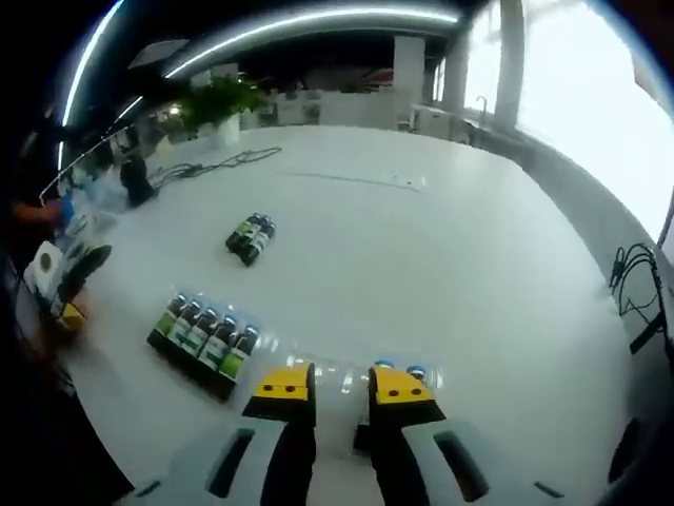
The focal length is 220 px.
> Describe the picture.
A two-fingered gripper with yellow-tipped jaws reaches over a white table holding groups of small dark bottles, with cables, a plant and bright windows further back.
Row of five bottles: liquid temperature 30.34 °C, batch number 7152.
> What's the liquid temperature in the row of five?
The liquid temperature is 30.34 °C.
> how far away is the white table seen at (443, 265) from the camera in this shot
9.8 inches
> Say the depth of pixel (222, 175).
18.6 inches
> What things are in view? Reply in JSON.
["gripper", "small bottles", "table", "potted plant", "cables", "windows", "ceiling lights"]
> please estimate depth for the green plant seen at (217, 103)
21.6 inches
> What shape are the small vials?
Cylindrical, with narrower necks
